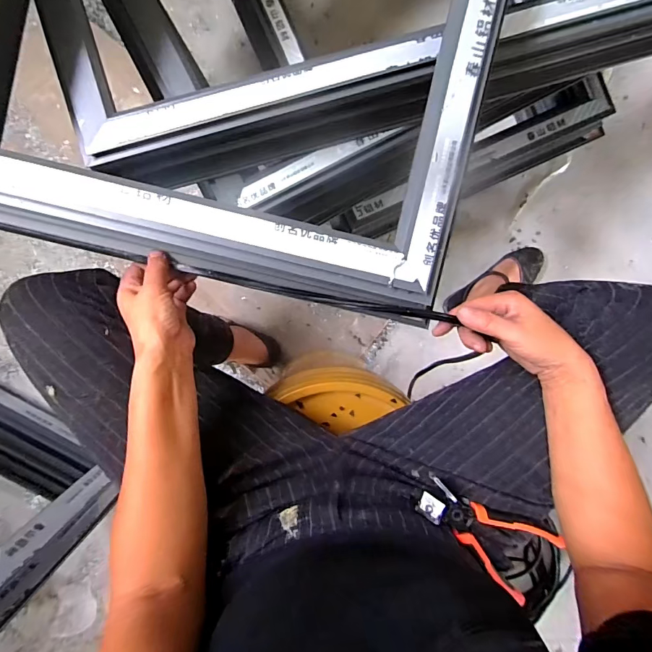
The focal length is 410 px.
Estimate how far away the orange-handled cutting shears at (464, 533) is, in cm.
44.6
